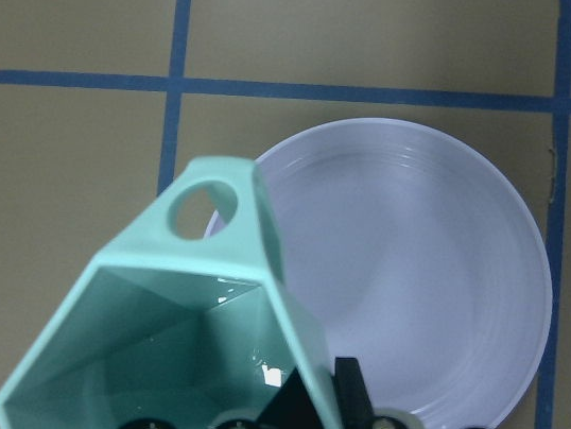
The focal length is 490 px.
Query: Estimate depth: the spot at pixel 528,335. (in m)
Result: 0.28 m
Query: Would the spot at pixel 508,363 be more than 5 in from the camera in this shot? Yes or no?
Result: yes
